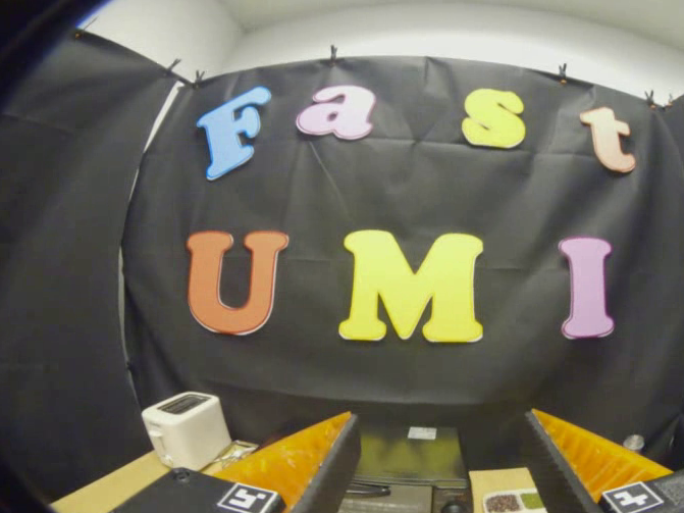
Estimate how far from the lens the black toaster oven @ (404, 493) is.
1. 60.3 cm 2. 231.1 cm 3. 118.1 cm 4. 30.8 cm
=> 4
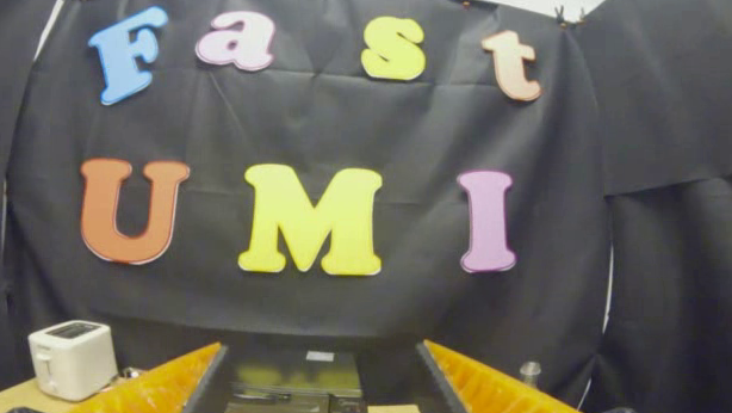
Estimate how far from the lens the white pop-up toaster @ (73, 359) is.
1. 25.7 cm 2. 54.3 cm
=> 2
